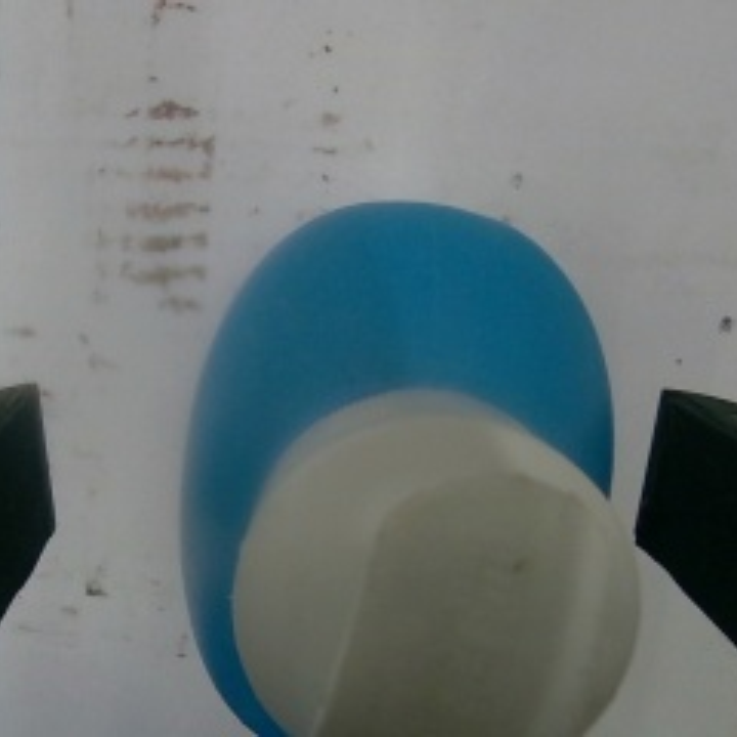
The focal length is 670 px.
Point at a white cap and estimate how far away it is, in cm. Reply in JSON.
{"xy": [440, 560], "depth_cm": 4.4}
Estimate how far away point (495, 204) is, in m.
0.23
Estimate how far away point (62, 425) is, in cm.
24.9
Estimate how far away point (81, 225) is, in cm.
23.6
